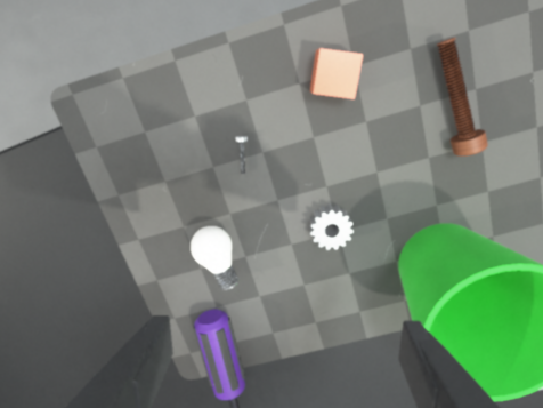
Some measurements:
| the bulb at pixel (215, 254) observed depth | 24.2 centimetres. |
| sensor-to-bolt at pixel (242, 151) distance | 24.2 centimetres. |
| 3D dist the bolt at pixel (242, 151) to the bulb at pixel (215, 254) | 6.6 centimetres. |
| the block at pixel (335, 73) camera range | 20.9 centimetres. |
